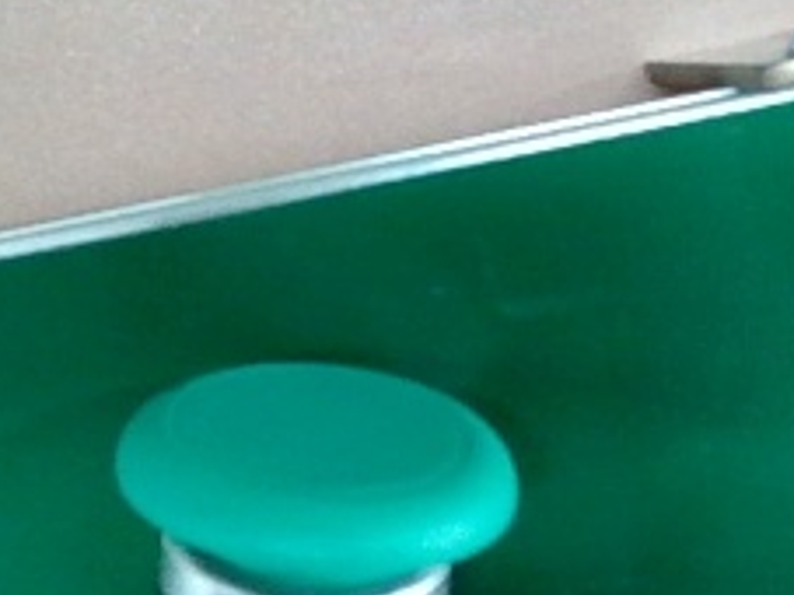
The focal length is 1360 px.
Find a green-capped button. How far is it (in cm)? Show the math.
Position in the image: (320, 481)
Endpoints: (120, 481), (515, 481)
Apparent size = 515 − 120 = 395 px
True size ≈ 3.8 cm
Distance = focal length × true size ÷ apparent size = 1360 × 3.8 ÷ 395 = 13.1 cm
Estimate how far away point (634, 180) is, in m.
0.14
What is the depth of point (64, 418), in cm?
15.2
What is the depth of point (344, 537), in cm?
12.2
